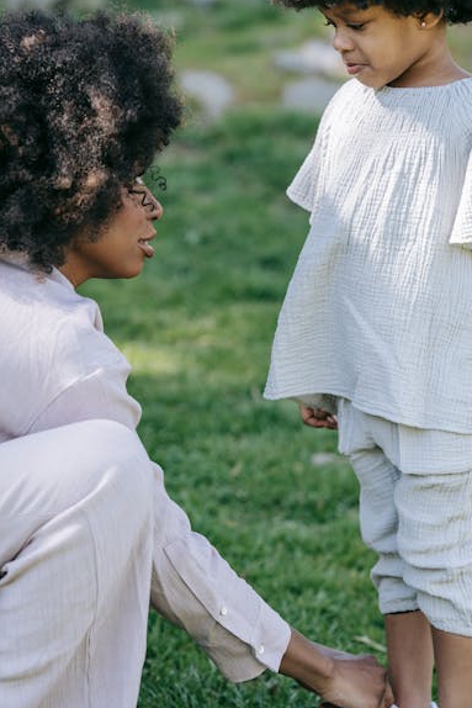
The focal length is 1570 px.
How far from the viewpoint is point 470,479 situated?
2.65m

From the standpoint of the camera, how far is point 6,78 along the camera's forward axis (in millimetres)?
2349

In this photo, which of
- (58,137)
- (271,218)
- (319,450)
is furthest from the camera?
(271,218)

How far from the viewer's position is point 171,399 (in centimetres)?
424

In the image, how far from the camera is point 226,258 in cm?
517

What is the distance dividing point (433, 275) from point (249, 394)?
1.74 meters

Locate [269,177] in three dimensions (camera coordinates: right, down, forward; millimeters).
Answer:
(122, -646, 5730)

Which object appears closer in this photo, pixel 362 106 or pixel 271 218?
pixel 362 106

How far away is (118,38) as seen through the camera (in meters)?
2.48

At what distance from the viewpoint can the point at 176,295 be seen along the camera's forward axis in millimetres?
4900

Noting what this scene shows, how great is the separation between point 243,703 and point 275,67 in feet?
13.2

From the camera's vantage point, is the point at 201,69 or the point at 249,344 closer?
the point at 249,344

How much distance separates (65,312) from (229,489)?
1536 millimetres

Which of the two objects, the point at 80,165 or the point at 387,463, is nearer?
the point at 80,165

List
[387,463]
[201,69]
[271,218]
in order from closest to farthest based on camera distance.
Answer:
[387,463] → [271,218] → [201,69]

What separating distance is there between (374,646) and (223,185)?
280cm

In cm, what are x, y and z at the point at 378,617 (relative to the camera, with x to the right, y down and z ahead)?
(30, 55, 330)

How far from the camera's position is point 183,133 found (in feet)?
19.8

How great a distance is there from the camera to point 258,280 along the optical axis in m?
4.96

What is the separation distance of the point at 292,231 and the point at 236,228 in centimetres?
19

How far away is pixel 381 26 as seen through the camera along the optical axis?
2582 millimetres

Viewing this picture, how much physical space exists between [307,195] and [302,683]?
860mm

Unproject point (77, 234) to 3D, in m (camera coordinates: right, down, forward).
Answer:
(-0.25, -0.19, 2.45)
